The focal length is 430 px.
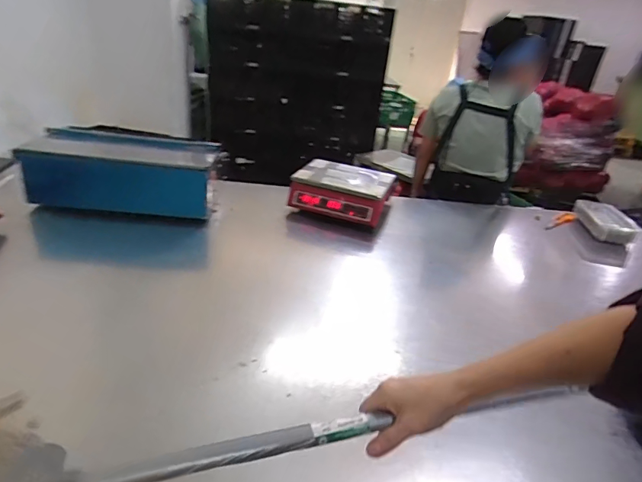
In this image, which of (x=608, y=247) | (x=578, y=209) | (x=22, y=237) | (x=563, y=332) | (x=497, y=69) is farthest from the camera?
(x=497, y=69)

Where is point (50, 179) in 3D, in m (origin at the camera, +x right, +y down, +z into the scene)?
(-0.763, -0.173, 1.218)

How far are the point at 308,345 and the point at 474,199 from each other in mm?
1126

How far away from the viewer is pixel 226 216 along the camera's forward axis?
134.1 cm

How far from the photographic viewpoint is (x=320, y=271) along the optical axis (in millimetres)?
1214

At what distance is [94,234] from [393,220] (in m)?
0.92

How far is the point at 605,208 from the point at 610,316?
1.57 m

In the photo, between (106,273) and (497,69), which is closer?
(106,273)

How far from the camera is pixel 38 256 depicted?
116.4 cm

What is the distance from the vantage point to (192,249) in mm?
1261

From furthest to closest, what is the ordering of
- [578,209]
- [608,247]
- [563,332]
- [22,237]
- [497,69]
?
[497,69]
[578,209]
[608,247]
[22,237]
[563,332]

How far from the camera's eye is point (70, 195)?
49.14 inches

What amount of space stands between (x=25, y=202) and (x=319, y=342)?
93.4 centimetres

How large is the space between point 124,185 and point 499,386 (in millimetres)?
1117

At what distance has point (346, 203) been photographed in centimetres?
136.9

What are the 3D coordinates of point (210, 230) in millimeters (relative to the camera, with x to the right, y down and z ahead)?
(-335, -31, 1312)

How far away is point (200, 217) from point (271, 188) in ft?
1.18

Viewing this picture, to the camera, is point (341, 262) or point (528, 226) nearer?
point (341, 262)

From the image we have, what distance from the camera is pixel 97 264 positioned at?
4.014 feet

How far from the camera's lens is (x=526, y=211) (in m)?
1.73

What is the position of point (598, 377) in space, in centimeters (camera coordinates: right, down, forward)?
(27.0, 13.3, 42.0)

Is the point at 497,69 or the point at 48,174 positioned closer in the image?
the point at 48,174

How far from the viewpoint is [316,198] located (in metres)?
1.39
